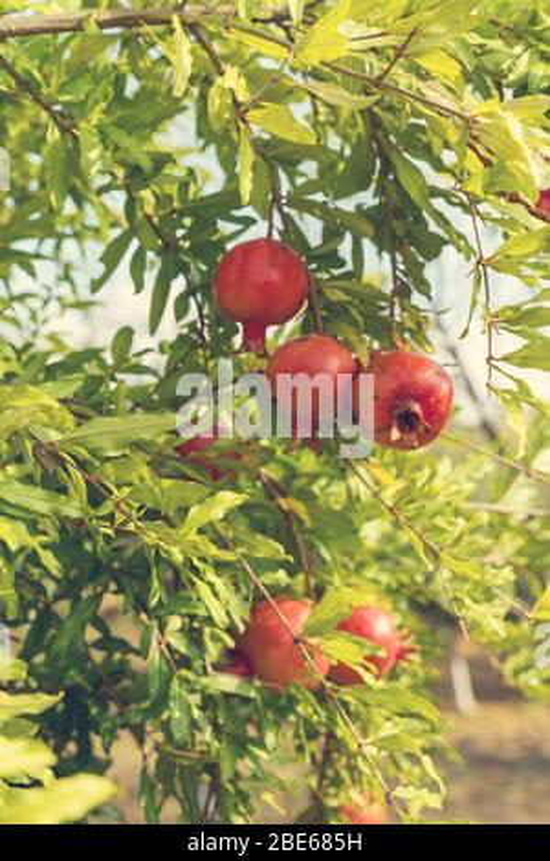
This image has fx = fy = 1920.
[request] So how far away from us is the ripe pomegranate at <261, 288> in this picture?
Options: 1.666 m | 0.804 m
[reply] 1.666 m
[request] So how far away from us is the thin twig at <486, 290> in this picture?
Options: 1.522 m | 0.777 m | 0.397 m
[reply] 1.522 m
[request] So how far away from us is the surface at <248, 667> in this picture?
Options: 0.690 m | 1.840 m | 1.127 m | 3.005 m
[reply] 1.840 m
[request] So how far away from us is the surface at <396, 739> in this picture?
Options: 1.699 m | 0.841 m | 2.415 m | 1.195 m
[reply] 1.699 m
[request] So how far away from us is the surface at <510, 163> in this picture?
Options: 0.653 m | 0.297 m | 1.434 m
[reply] 1.434 m
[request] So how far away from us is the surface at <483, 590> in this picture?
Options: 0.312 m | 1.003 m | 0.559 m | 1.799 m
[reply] 1.799 m
